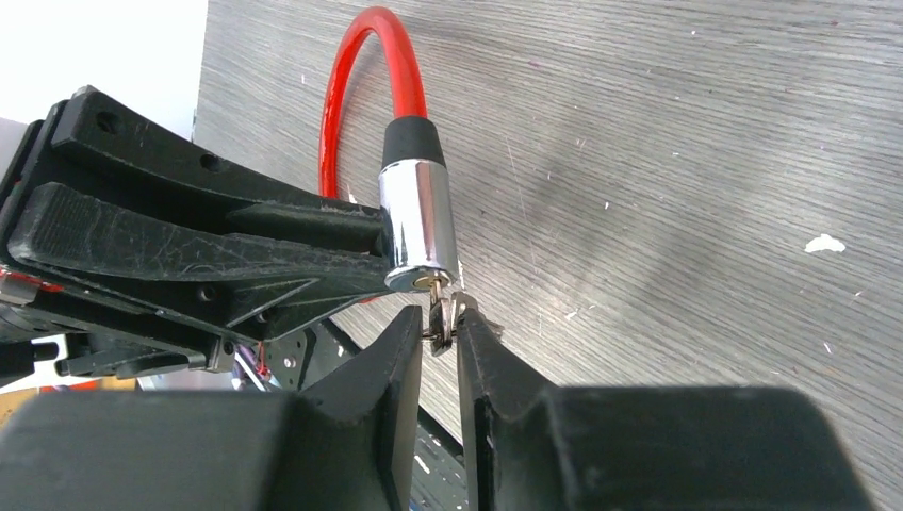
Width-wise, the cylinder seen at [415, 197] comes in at 2 cm.
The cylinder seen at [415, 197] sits 15 cm from the camera.
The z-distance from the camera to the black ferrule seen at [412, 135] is 16 cm.
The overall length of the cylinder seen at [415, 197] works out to 4 cm.
